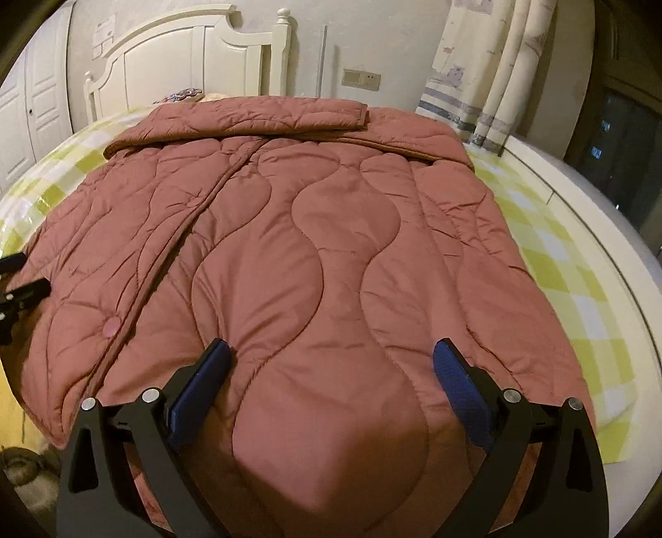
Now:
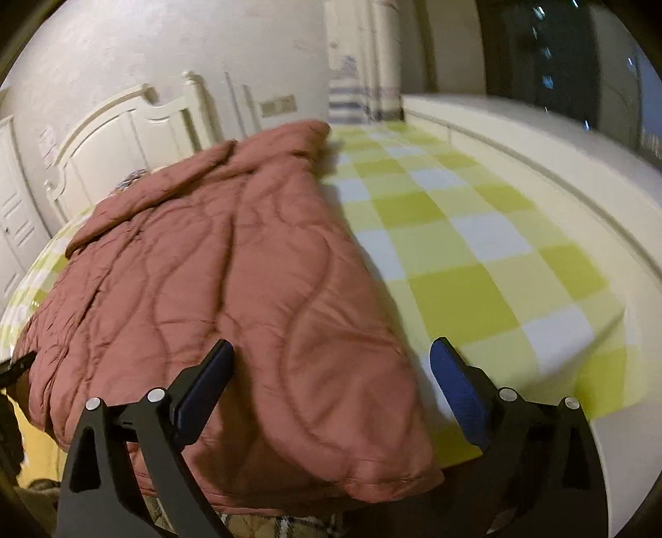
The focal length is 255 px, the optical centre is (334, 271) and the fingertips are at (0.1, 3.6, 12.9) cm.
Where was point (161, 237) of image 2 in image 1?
[306, 188]
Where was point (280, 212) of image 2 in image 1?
[480, 236]
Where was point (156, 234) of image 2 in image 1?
[295, 180]
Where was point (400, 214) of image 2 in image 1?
[542, 275]
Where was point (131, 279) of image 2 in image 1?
[273, 237]
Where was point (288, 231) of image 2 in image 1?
[503, 269]
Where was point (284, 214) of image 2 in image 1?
[488, 243]
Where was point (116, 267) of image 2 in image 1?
[222, 203]
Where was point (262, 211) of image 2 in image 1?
[458, 223]
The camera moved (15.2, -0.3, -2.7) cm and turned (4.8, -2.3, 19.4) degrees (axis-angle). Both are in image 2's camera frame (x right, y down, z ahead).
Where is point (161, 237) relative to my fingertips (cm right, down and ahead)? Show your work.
Same point in image 1: (306, 188)
Lens distortion: too large to triangulate
Depth ≈ 22.1 cm
Right of the camera ≈ -18.1 cm
Down from the camera ≈ -3.6 cm
Offset = (right, down, depth) − fingertips = (-18.1, -3.6, 22.1) − (0.1, 3.6, 12.9) = (-18.2, -7.2, 9.2) cm
If I closed now, would that point be between the fingertips? no
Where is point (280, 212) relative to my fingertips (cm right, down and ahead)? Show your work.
Same point in image 1: (480, 236)
Lens distortion: too large to triangulate
Depth ≈ 19.8 cm
Right of the camera ≈ -4.3 cm
Down from the camera ≈ -4.8 cm
Offset = (right, down, depth) − fingertips = (-4.3, -4.8, 19.8) − (0.1, 3.6, 12.9) = (-4.4, -8.4, 6.9) cm
If I closed now, would that point be between the fingertips? no
